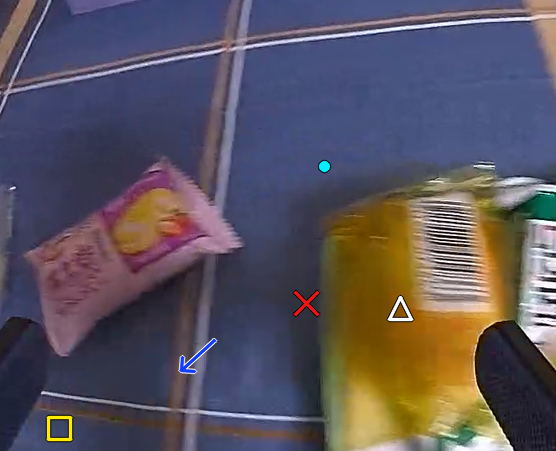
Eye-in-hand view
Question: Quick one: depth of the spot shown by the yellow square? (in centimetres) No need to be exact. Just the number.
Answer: 24

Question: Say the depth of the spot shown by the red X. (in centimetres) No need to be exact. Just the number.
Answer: 24

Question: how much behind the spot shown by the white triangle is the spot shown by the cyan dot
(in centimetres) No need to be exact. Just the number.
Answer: 11

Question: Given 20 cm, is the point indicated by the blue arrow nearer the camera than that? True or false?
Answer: false

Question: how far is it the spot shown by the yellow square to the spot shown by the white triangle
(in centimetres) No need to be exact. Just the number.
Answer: 19

